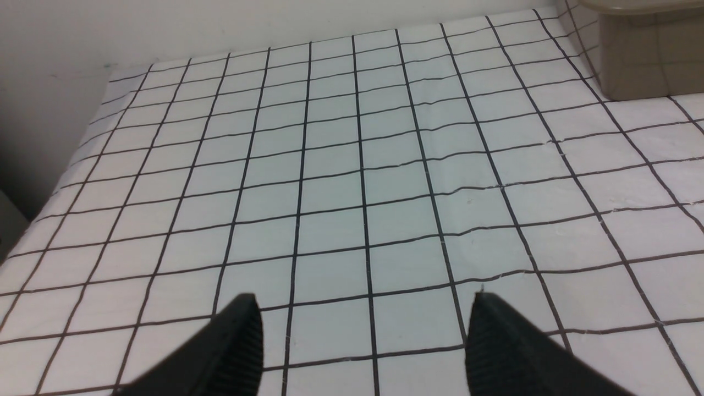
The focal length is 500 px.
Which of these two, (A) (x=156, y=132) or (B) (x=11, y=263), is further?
(A) (x=156, y=132)

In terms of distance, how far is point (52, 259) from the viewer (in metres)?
0.360

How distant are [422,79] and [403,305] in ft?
0.861

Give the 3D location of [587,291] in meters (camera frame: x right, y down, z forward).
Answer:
(0.127, 0.047, 0.272)

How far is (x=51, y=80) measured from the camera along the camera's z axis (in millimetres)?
623

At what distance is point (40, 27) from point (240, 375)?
63.2 cm

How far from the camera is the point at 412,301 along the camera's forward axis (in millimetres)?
285

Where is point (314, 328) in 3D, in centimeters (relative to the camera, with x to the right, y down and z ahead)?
(-2.3, 7.0, 28.2)

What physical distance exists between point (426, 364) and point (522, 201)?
0.136 metres

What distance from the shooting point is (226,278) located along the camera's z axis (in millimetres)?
321

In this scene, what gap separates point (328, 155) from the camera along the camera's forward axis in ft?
1.334

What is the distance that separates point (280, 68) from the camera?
1.767 ft

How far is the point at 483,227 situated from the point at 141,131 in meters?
0.341

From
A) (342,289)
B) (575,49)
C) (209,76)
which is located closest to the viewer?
(342,289)

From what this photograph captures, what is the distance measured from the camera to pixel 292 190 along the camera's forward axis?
14.93 inches

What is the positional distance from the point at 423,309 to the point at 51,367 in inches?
8.57

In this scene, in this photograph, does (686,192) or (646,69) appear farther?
(646,69)

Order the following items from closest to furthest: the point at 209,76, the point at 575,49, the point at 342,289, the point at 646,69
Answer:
the point at 342,289
the point at 646,69
the point at 575,49
the point at 209,76

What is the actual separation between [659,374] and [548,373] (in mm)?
195

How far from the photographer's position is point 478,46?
1.650ft

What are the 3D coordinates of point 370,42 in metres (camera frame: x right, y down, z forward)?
(0.018, -0.180, 0.550)

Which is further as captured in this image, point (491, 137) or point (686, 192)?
point (491, 137)

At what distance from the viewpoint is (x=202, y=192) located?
39.4 cm
